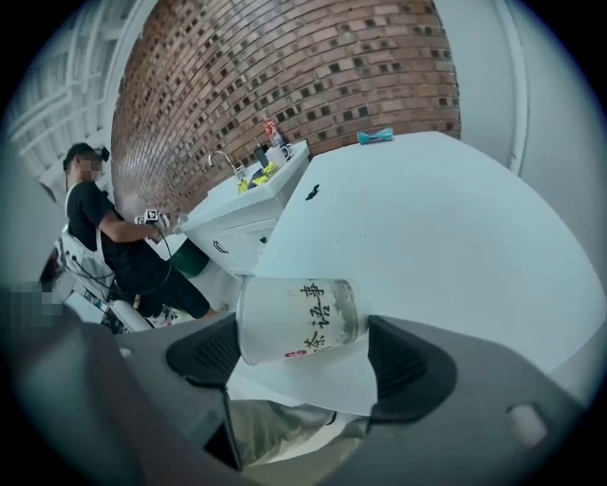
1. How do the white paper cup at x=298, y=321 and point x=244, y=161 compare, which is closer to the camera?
The white paper cup at x=298, y=321
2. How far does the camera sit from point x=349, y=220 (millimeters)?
About 235mm
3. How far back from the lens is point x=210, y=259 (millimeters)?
About 2050mm
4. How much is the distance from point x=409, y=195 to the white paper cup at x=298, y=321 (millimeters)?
About 272mm
